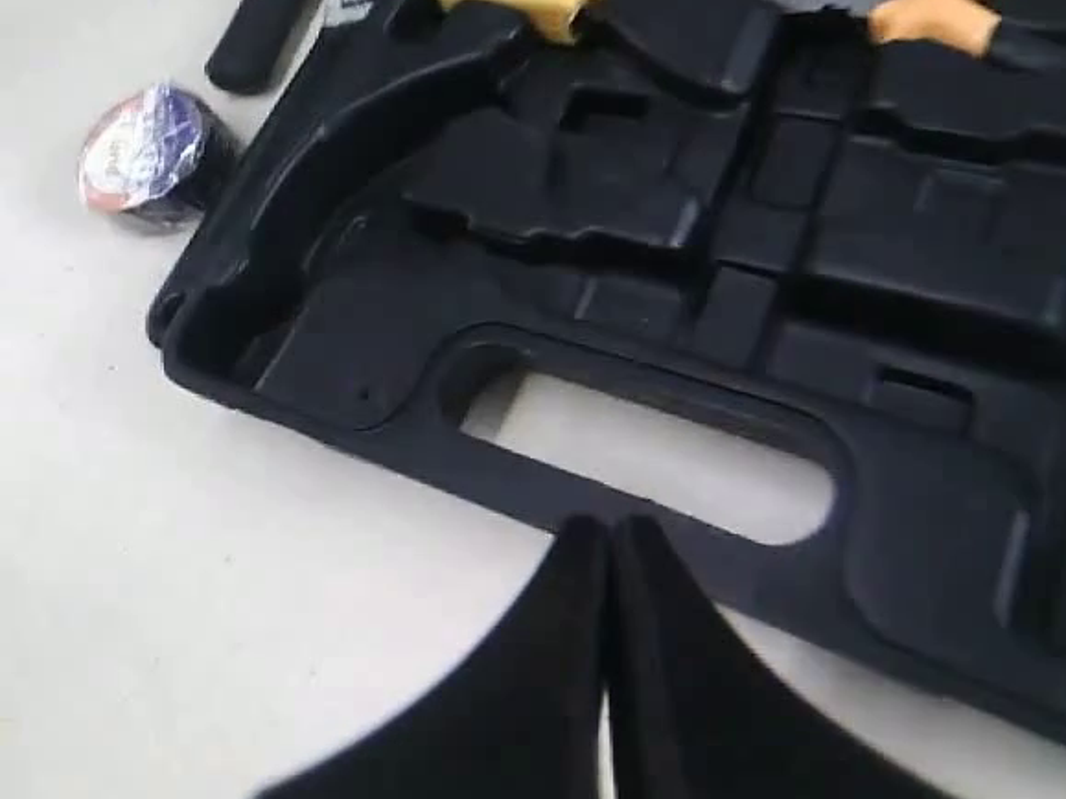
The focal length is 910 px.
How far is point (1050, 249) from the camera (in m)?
0.20
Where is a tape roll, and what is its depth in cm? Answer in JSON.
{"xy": [150, 155], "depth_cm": 30.6}
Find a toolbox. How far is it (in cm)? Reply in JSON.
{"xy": [921, 227], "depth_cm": 21.0}
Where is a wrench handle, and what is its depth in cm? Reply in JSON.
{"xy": [267, 26], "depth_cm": 33.4}
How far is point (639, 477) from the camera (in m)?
0.22
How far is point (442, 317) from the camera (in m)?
0.23
